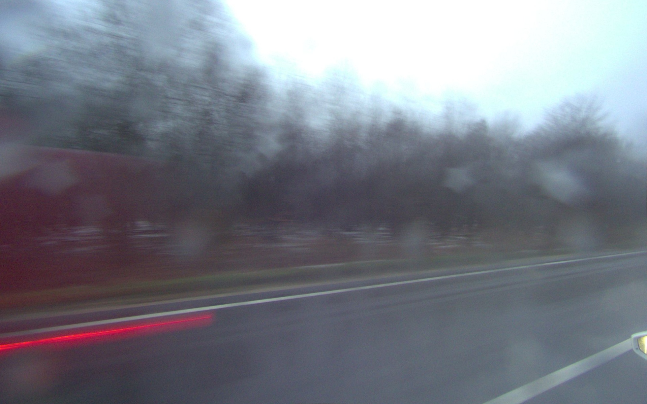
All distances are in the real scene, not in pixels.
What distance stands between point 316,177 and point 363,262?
6.58 metres

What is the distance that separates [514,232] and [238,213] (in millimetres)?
27426

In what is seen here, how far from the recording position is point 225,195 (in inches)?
88.4

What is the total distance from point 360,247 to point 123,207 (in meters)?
12.5

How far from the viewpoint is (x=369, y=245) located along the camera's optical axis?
14.4 metres

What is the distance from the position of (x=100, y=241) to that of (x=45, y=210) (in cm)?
29

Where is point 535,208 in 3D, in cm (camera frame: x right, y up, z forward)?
(1772, -35, 2809)

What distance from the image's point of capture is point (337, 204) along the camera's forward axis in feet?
45.4

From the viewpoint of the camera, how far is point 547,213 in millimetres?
28236

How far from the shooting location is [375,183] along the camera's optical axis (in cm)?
1931

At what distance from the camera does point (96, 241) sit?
5.86 ft

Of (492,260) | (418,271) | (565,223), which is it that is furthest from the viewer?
(565,223)

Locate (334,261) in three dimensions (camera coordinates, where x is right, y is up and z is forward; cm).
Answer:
(20, -139, 838)

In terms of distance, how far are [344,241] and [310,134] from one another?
515 centimetres

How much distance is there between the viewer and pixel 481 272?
7669 millimetres

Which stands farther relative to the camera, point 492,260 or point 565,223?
point 565,223

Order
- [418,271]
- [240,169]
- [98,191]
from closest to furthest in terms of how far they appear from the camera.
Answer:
[98,191], [240,169], [418,271]

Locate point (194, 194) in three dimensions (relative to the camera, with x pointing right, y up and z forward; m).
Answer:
(-0.84, 0.06, 2.12)

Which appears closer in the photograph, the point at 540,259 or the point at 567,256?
the point at 540,259

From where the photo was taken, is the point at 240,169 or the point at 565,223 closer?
the point at 240,169

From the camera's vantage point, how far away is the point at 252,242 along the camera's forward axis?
2265mm

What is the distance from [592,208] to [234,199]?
1577 inches

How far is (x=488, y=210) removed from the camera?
17.9 meters
